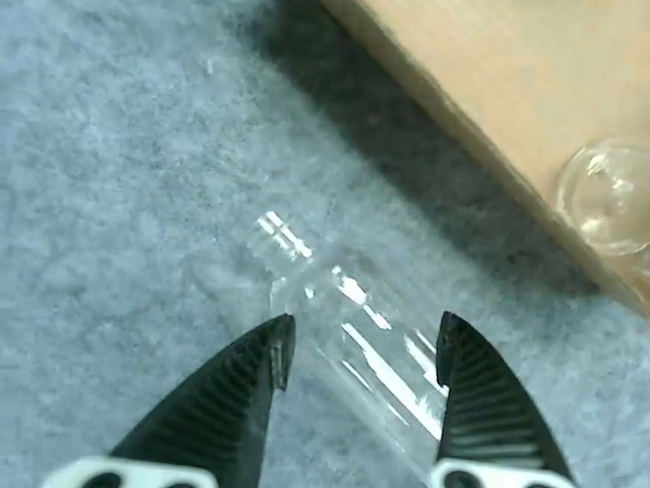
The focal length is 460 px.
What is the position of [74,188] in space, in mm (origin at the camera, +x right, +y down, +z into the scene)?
(-74, -16, 130)

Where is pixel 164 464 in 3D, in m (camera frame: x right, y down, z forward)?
(-0.029, 0.037, 0.077)

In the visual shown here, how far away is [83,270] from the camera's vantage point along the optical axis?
13.9 centimetres

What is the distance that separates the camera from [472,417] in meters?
0.09

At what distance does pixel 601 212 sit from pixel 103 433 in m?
0.17

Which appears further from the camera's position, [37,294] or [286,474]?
[286,474]

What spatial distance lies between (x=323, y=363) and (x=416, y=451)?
0.05m

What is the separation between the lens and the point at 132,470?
7.2cm

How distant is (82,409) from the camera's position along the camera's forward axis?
15.3 cm

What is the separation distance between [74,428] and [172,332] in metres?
0.05

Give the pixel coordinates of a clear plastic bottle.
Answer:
(304, 276)

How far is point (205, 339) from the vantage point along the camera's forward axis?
5.73 inches

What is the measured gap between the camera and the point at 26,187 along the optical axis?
0.13 metres

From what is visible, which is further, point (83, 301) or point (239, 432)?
point (83, 301)

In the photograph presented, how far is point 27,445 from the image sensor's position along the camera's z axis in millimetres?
158

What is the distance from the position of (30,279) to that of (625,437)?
202mm

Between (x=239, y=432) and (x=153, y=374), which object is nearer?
(x=239, y=432)

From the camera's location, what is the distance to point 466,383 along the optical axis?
0.10 m
